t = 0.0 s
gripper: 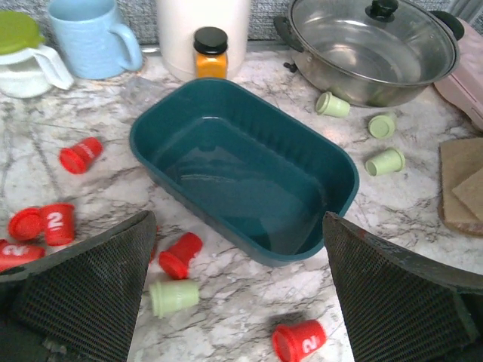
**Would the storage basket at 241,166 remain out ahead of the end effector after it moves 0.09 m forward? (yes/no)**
yes

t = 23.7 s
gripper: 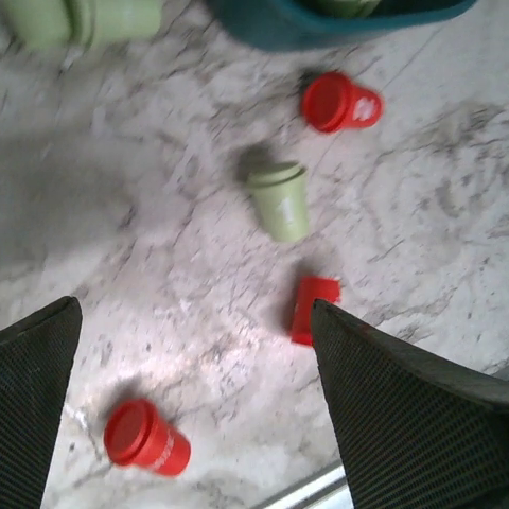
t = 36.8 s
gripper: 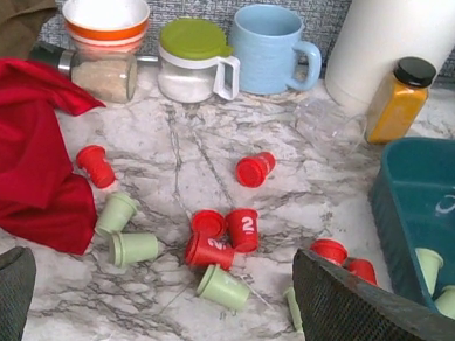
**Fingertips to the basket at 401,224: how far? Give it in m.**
approximately 0.355 m

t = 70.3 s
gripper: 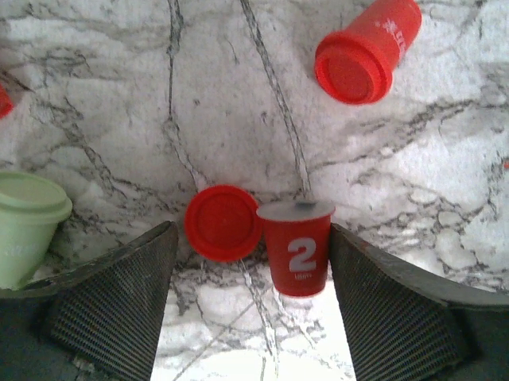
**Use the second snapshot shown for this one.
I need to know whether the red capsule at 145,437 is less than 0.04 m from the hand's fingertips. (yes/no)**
no

